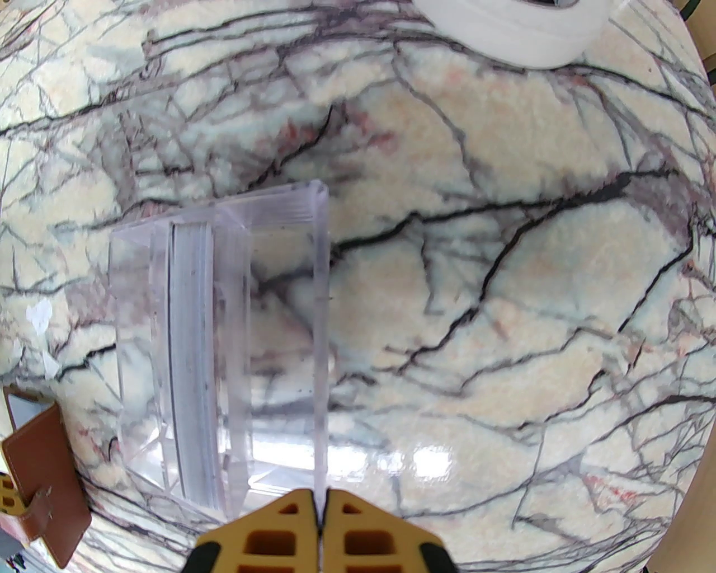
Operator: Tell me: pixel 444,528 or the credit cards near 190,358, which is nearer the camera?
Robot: The credit cards near 190,358.
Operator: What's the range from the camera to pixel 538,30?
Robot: Roughly 11.1 cm.
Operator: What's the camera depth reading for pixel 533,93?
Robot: Roughly 14.7 cm.
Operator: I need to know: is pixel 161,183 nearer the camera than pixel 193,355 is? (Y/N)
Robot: N.
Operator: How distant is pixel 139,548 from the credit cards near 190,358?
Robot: Roughly 23.5 cm.
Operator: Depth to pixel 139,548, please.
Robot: Roughly 21.1 cm.
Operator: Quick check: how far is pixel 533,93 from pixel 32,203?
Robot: Roughly 31.9 cm.
